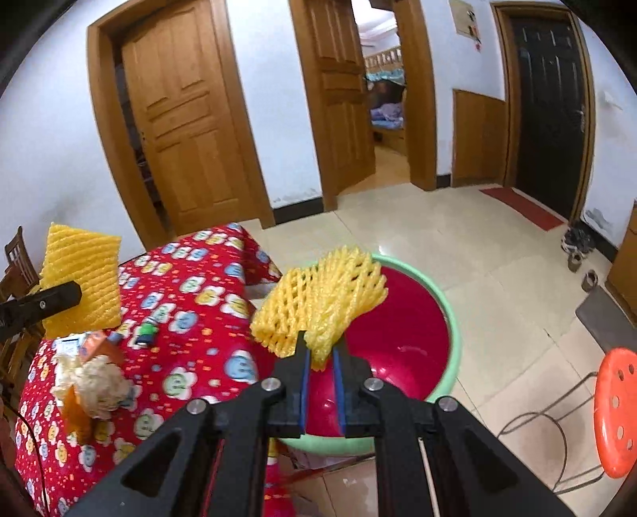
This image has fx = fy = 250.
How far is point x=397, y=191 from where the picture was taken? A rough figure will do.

about 72in

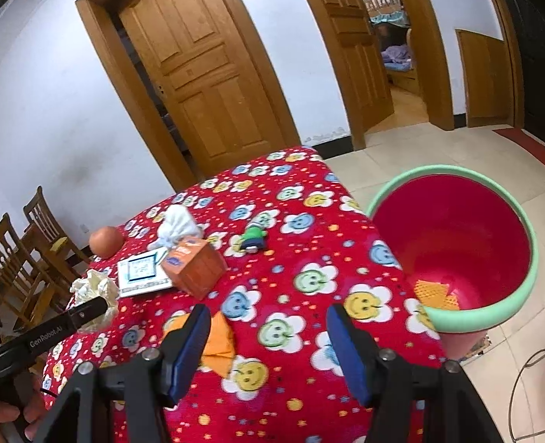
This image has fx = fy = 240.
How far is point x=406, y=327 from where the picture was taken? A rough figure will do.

about 5in

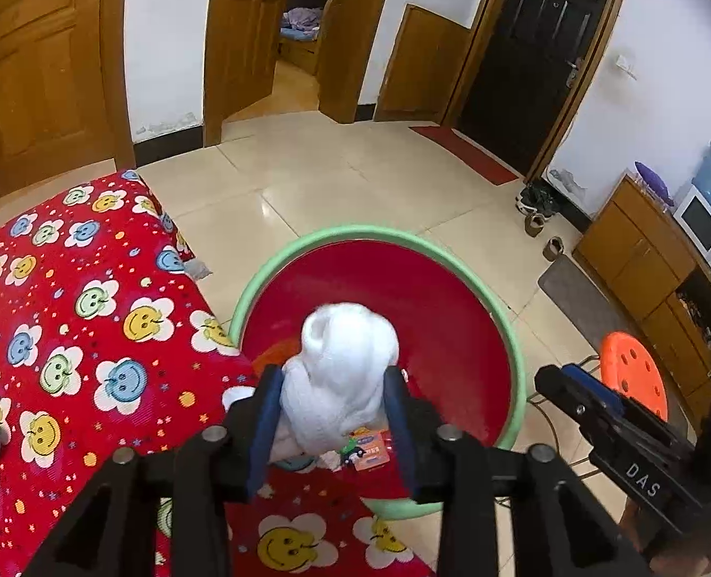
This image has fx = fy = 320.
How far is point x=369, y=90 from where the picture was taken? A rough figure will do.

about 68in

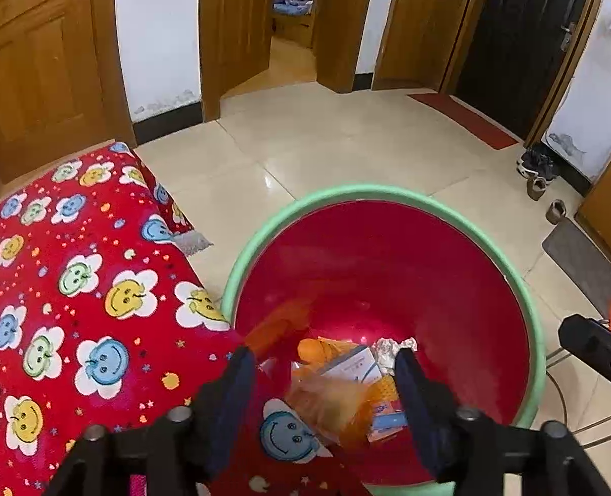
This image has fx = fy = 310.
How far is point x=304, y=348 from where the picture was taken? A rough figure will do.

about 15in

